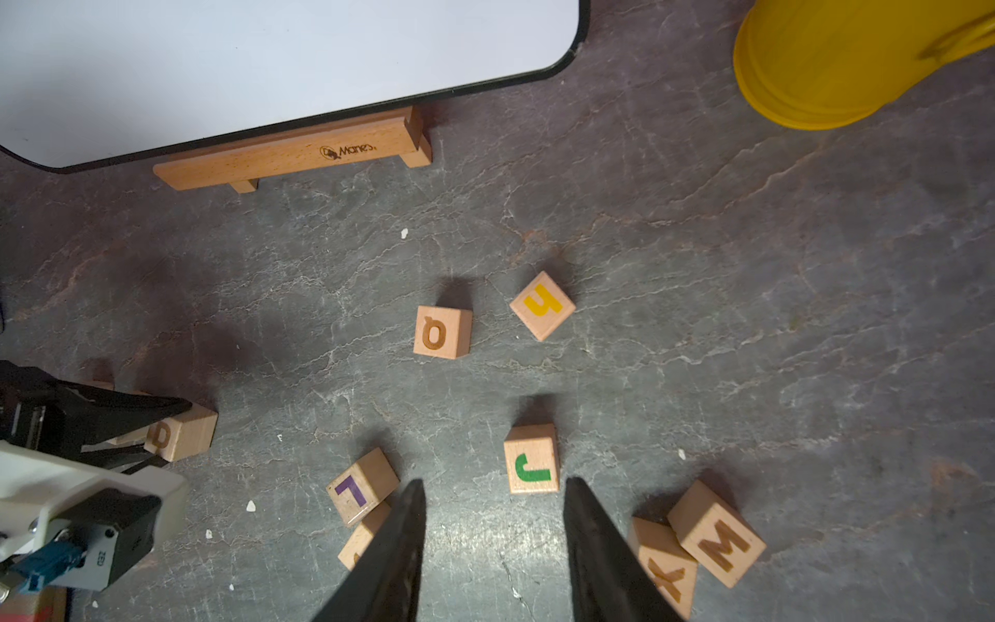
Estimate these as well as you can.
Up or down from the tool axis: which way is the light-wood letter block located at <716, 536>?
In gripper coordinates, pointing straight at the light-wood letter block located at <716, 536> requires the gripper to move down.
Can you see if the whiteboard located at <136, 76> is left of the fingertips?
Yep
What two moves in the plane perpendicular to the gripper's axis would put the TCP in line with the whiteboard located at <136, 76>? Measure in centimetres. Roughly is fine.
To line the gripper up with the whiteboard located at <136, 76> in its own frame, it should move 21 cm to the left and 11 cm up.
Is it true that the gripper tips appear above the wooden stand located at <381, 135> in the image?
Nope.
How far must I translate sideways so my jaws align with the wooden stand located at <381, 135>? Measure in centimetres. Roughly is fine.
7 cm to the left, more or less.
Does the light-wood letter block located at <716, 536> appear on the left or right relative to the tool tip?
It's right for the light-wood letter block located at <716, 536>.
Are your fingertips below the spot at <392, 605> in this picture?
Nope.
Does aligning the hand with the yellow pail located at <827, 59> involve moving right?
Yep
